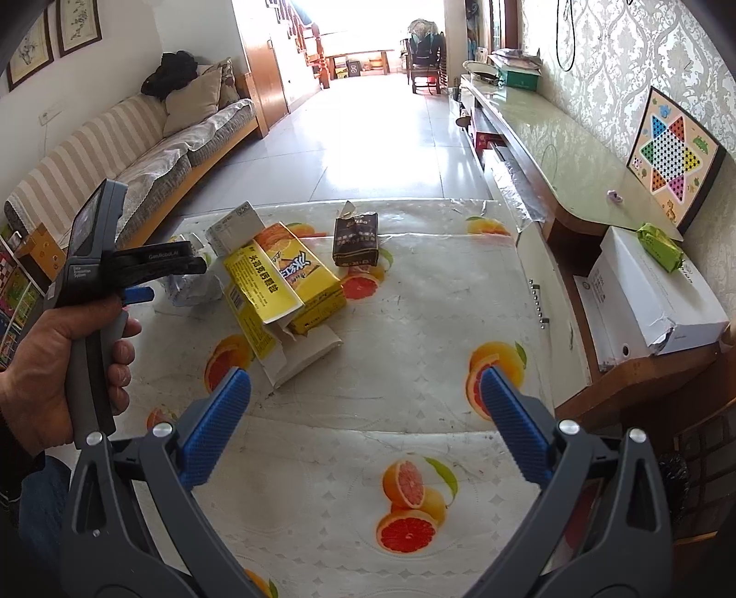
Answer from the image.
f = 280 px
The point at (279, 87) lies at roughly 2112 millimetres from the camera.
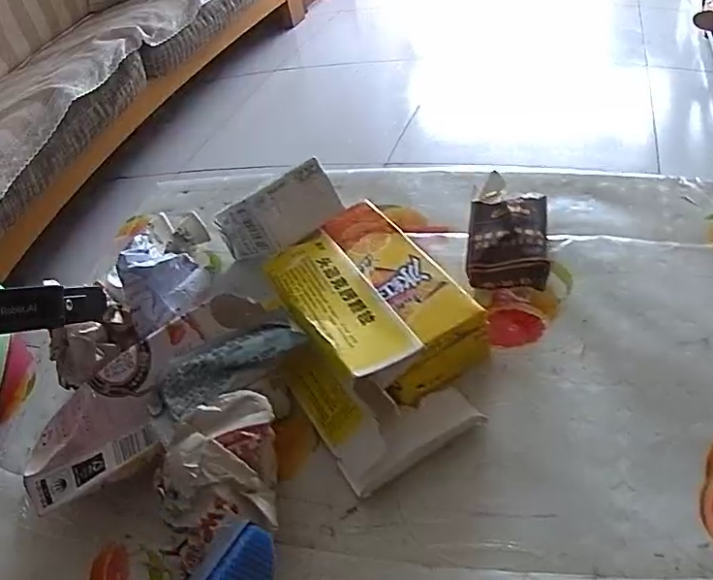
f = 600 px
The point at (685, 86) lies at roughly 1368 millimetres from the camera.
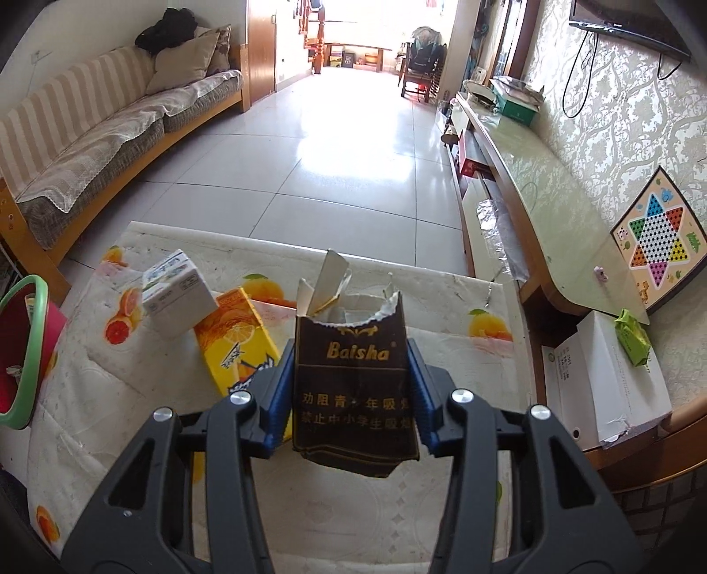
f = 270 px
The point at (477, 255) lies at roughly 790 millimetres from the camera.
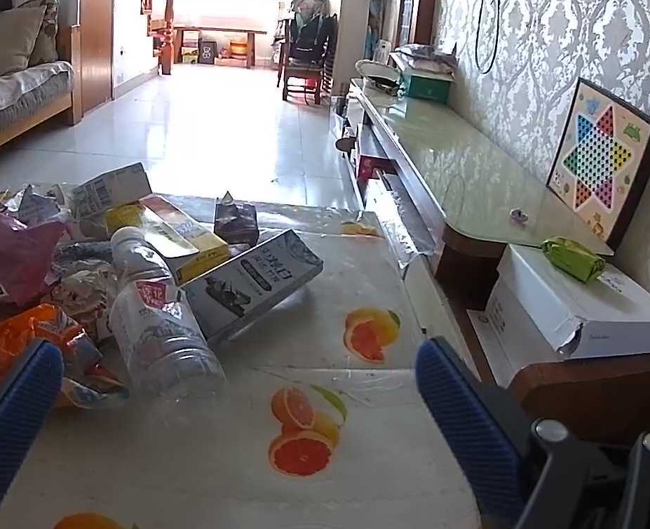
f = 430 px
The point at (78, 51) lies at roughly 1919 millimetres from the camera.
